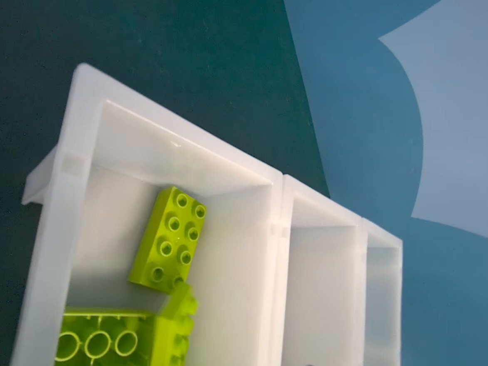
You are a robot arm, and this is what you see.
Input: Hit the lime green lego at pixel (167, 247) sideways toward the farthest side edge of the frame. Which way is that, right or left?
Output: right
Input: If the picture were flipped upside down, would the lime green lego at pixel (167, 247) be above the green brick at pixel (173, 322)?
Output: no
